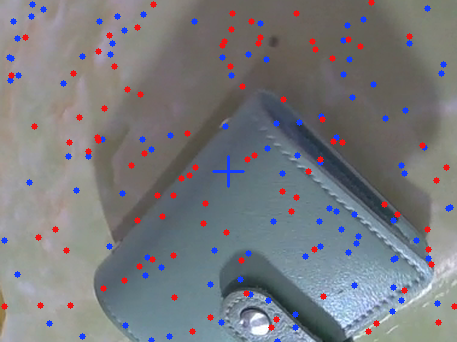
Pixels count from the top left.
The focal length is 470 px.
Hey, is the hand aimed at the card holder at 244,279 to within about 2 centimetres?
no

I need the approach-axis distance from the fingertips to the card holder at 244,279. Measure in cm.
roughly 4.4 centimetres

